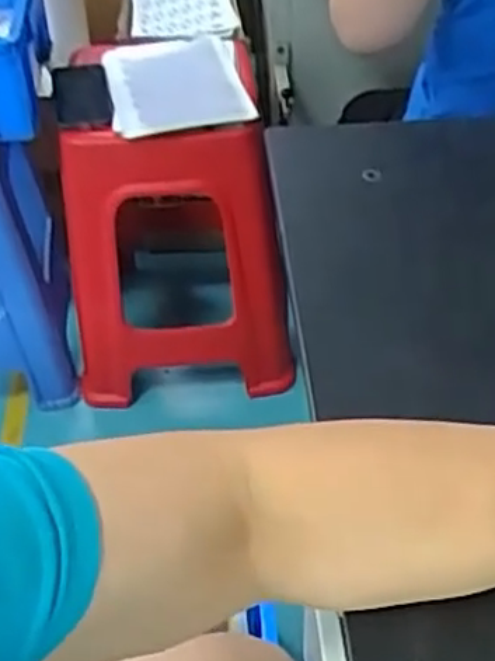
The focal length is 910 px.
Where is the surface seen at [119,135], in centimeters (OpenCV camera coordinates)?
(-16.5, -25.1, 123.6)

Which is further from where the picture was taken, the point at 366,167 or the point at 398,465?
the point at 366,167

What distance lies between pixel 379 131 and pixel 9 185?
0.844 m

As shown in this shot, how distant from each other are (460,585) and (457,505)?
0.040m

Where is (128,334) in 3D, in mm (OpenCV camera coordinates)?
(-182, 9, 1418)

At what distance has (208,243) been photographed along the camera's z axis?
1768mm

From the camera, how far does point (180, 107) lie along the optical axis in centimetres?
129.0

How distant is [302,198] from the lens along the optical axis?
24.40 inches

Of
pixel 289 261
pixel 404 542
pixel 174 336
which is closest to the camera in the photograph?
pixel 404 542

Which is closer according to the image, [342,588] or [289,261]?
[342,588]

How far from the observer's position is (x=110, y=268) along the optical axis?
4.568 feet

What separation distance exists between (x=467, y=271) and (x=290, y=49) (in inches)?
39.37

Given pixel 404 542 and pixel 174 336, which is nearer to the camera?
pixel 404 542

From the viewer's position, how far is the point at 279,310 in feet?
4.481

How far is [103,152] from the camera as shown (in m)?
1.252

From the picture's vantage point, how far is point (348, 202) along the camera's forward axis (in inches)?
23.80

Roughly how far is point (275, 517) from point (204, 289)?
4.349 ft

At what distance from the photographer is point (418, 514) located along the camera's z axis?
1.250 feet

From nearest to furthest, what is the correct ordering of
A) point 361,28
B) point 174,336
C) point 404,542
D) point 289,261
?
point 404,542
point 289,261
point 361,28
point 174,336

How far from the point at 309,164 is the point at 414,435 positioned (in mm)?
295

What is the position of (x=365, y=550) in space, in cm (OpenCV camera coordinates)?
(5.0, 9.4, 38.0)

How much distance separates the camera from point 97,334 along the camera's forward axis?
1.429 m

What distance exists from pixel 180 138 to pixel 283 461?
2.972 feet
